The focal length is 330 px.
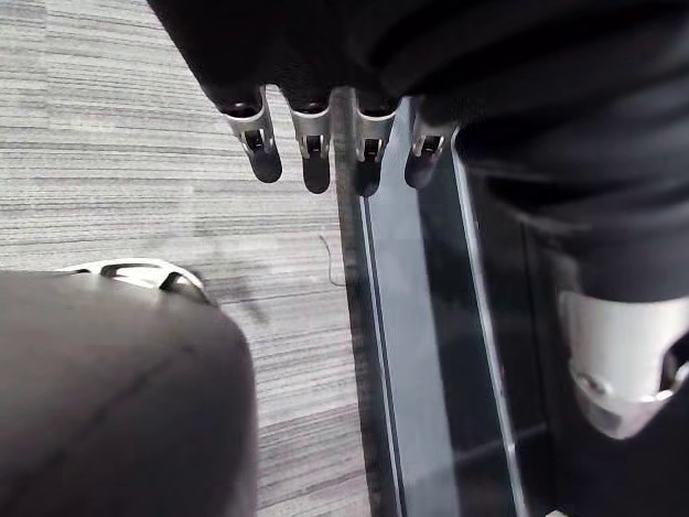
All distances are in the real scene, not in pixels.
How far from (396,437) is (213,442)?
451mm

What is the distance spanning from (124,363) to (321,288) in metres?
0.504

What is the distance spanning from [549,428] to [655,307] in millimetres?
684

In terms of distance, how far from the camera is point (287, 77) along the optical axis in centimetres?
8.0

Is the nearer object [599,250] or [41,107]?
[599,250]

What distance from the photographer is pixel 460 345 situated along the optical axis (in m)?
0.566

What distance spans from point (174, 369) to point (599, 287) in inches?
6.38

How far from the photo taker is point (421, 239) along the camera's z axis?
0.567 metres

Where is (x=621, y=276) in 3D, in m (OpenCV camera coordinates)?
(0.061, 0.004, 0.072)

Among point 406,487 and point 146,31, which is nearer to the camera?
point 406,487

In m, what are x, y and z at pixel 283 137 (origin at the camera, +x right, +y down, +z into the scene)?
(-0.114, -0.229, 0.646)

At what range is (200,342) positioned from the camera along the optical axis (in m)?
0.178

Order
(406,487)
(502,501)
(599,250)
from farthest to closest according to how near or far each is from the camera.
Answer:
1. (502,501)
2. (406,487)
3. (599,250)

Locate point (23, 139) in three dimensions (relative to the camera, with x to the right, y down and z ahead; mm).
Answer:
(-479, -178, 517)

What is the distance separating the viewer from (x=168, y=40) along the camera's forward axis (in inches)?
23.66

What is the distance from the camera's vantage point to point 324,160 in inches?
5.95

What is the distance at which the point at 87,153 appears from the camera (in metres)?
0.543

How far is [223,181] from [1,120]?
0.317 metres

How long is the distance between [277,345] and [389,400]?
0.221m

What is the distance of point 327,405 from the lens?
622mm

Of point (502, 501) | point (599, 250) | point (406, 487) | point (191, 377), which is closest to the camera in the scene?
point (599, 250)

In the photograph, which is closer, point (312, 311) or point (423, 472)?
point (423, 472)

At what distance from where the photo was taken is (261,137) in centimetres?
13.0
